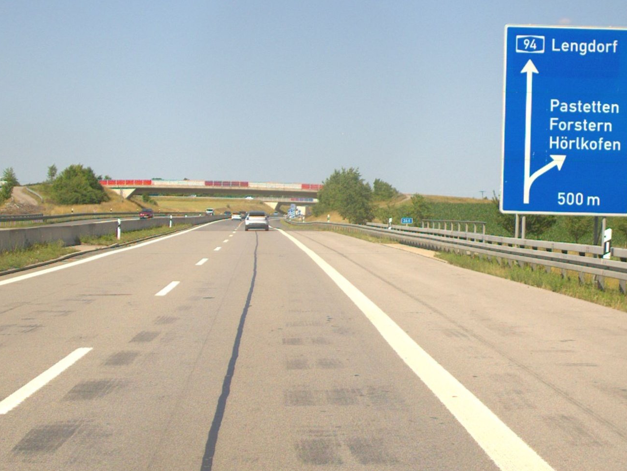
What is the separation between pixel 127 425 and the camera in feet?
40.3

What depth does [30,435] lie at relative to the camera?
11.5 metres

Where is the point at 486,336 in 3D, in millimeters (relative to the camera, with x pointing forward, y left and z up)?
(20769, -2156, -1251)

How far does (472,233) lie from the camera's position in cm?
5521

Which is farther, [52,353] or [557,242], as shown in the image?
[557,242]

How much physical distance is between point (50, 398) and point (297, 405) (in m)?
2.10

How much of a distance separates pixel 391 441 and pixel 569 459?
139 centimetres

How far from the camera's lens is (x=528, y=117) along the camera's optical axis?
49921mm

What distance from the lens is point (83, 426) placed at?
12.0 m

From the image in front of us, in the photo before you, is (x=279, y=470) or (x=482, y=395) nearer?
(x=279, y=470)

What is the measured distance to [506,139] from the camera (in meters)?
49.8

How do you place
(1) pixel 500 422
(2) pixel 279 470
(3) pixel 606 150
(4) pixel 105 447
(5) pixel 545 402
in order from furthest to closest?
(3) pixel 606 150 → (5) pixel 545 402 → (1) pixel 500 422 → (4) pixel 105 447 → (2) pixel 279 470

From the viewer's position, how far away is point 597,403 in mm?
13703

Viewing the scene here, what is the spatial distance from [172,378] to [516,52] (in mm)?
37827

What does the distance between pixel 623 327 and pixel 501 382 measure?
7.77m

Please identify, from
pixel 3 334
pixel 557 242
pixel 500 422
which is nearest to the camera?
pixel 500 422

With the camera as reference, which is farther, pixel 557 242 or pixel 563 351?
pixel 557 242

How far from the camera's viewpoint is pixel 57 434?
38.1 feet

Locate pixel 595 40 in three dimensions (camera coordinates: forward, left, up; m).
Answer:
(49.88, -8.43, 5.77)

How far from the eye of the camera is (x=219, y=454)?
10.9 m

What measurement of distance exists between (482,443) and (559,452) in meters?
0.67

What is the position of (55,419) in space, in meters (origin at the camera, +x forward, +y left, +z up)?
(12.48, 1.94, -1.37)

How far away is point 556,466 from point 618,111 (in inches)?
1602
